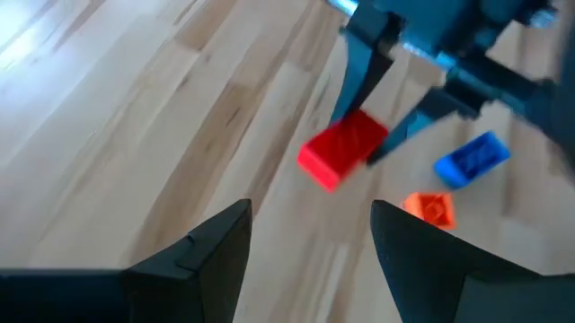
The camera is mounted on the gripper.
Which side should I shove the small orange brick at (x=429, y=205) from, left or right, so it slides out of the frame across the closer side edge?
Options: left | right
left

As a diptych made by cutting this image in two, which panel omits the small orange brick at (x=429, y=205), left or right?
Options: right | left
left

If the blue block at (x=472, y=161) gets towed away from the middle of the image, which side goes last, right or left?
Options: left | right
left

